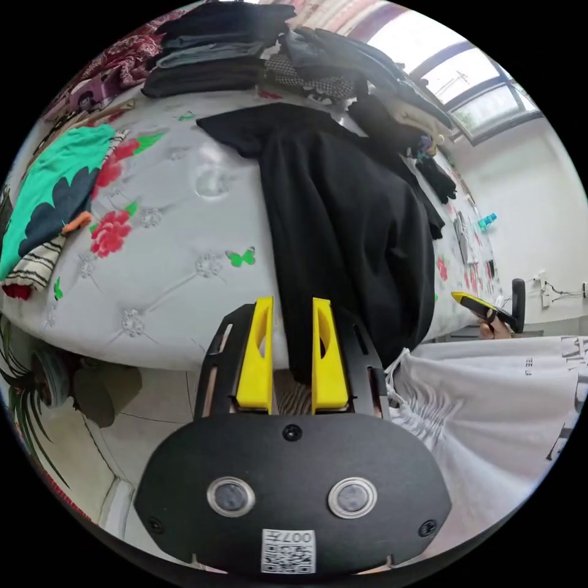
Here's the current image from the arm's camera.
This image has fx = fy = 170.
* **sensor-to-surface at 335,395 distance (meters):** 0.063
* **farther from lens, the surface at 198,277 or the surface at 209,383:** surface at 198,277
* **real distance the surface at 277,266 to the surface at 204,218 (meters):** 0.123
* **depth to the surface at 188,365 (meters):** 0.183
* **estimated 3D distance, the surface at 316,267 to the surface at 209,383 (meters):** 0.195
